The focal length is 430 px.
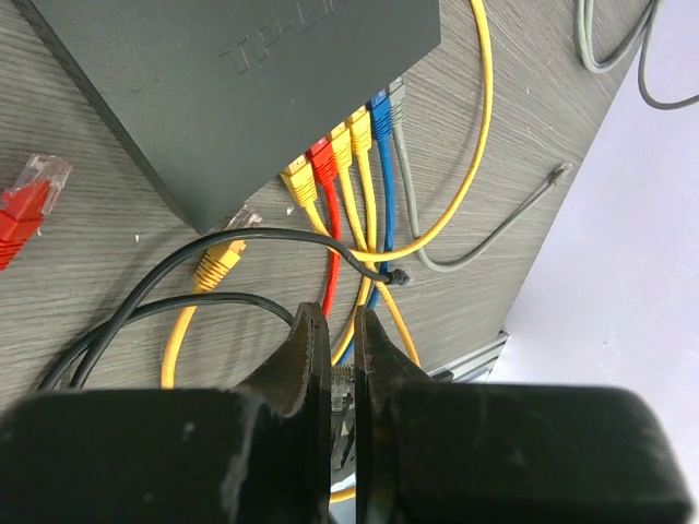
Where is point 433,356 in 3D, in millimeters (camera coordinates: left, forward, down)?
(-96, 501, 108)

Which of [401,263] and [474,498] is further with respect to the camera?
[401,263]

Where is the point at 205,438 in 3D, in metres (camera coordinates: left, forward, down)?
(0.011, 0.032, 0.013)

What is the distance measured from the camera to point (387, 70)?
20.1 cm

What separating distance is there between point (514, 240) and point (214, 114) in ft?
1.50

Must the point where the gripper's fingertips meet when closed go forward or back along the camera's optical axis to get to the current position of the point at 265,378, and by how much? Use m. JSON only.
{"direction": "back", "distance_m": 0.065}

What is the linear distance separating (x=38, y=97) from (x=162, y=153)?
0.127 ft

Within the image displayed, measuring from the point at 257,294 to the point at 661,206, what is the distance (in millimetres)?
583

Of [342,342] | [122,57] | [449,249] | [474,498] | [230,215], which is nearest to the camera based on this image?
[474,498]

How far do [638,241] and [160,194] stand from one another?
63.6 centimetres

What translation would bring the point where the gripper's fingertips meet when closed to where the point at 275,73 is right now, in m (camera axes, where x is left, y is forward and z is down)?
(0.025, 0.010, -0.089)

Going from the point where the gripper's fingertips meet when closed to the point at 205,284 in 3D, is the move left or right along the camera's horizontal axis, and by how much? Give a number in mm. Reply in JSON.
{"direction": "left", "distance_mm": 64}

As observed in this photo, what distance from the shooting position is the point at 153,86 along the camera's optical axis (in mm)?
131

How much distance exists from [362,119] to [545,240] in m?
0.53

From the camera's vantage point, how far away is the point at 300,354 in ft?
0.32

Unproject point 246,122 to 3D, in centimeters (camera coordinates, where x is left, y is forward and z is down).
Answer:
(3.9, 16.0, -5.3)

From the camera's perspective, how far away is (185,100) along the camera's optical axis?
0.14m

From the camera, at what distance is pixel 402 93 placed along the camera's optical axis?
0.757ft

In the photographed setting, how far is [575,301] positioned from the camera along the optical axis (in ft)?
2.11

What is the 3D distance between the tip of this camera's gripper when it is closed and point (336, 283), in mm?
144

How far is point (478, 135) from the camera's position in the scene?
345 millimetres

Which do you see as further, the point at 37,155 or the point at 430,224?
the point at 430,224

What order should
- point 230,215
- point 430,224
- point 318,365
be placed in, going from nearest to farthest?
point 318,365, point 230,215, point 430,224

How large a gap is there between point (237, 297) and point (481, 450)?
0.20 m

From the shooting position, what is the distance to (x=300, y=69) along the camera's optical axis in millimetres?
167

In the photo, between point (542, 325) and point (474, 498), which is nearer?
point (474, 498)

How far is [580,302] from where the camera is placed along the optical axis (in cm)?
63.9
